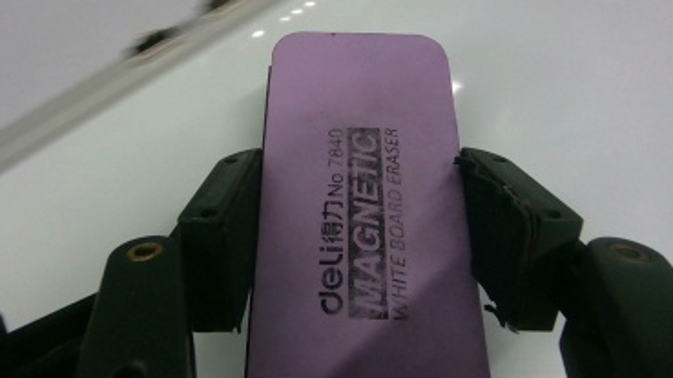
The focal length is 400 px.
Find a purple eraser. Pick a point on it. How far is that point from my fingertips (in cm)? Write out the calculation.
Where the fingertips would meet: pixel (356, 192), depth ≈ 11.4 cm
Purple eraser: pixel (367, 311), depth ≈ 7.7 cm
Ahead = object depth - fingertip depth = 7.7 - 11.4 = -3.7 cm
Right of the fingertips ≈ -0.1 cm
Down from the fingertips ≈ 2.1 cm
Straight-line distance = sqrt(ahead^2 + right^2 + down^2) = sqrt((-3.7)^2 + (-0.1)^2 + 2.1^2) = 4.3 cm
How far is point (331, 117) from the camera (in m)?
0.095
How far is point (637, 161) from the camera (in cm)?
12.4
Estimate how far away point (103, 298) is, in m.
0.055
